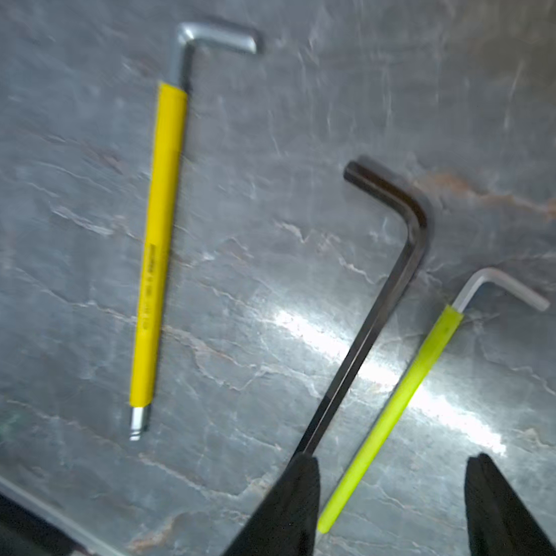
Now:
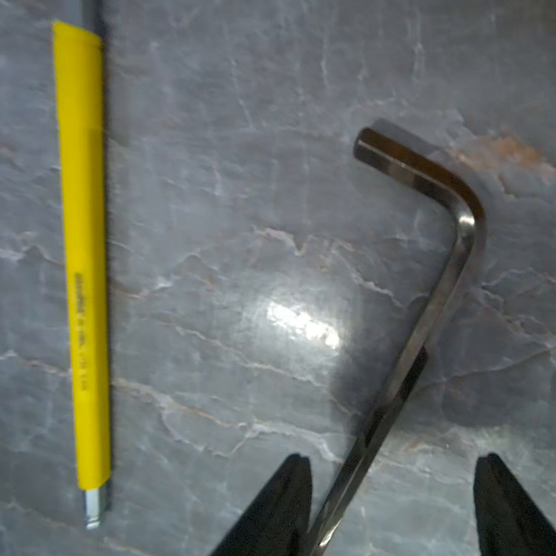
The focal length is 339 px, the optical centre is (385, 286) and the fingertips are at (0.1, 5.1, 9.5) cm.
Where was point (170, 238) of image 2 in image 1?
[216, 226]
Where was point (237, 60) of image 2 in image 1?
[273, 112]
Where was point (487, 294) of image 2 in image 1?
[431, 278]
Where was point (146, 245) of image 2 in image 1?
[199, 229]
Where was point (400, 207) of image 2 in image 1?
[373, 214]
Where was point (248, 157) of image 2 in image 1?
[274, 175]
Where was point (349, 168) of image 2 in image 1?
[341, 186]
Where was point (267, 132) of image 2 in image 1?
[288, 159]
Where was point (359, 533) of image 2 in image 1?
[333, 458]
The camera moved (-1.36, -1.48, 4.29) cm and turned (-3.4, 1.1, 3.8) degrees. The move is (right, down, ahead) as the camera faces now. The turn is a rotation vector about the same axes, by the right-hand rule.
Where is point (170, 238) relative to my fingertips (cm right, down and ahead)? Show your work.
Match in image 1: (216, 226)
Lens distortion: small
With the camera's turn undone = (216, 226) rotated by (3.4, -1.1, -3.8) degrees = (201, 216)
Parallax in x = 201 - 170 = 31 px
Pixels from centre = 201 - 385 = -184 px
Depth = (focal length * move right - pixels from centre * move ahead) / parallax = (339 * (-1.36) - (-184) * 4.29) / 31 = (-461.04 - (-789.36)) / 31 = 328.32 / 31 = 10.6 cm
Right of the camera = (x - centre x) * depth / focal length = (170 - 385) * 10.6 / 339 = -6.7 cm
Down from the camera = (y - centre y) * depth / focal length = (238 - 286) * 10.6 / 339 = -1.5 cm
From the fingertips = (right, down, depth) - fingertips = (-6.7, -1.5, 10.6) - (0.1, 5.1, 9.5) = (-6.8, -6.6, 1.1) cm
If I closed now, would that point be between the fingertips? no
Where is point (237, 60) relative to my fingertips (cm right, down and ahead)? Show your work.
Match in image 1: (273, 112)
Lens distortion: small, but non-square pixels can throw off triangulation
Depth ~ 8.8 cm
Right of the camera ~ -3.9 cm
Down from the camera ~ -5.5 cm
From the fingertips = (right, down, depth) - fingertips = (-3.9, -5.5, 8.8) - (0.1, 5.1, 9.5) = (-4.0, -10.6, -0.7) cm
If I closed now, would that point be between the fingertips? no
